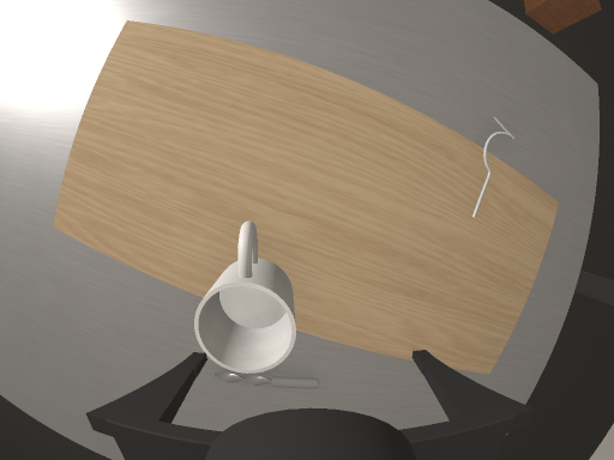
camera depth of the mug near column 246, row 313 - 26 cm.
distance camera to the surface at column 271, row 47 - 24 cm.
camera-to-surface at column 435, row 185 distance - 27 cm.
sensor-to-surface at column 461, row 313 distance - 29 cm.
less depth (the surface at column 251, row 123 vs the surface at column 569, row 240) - The surface at column 251, row 123.
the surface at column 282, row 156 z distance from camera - 25 cm.
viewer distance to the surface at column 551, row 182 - 28 cm.
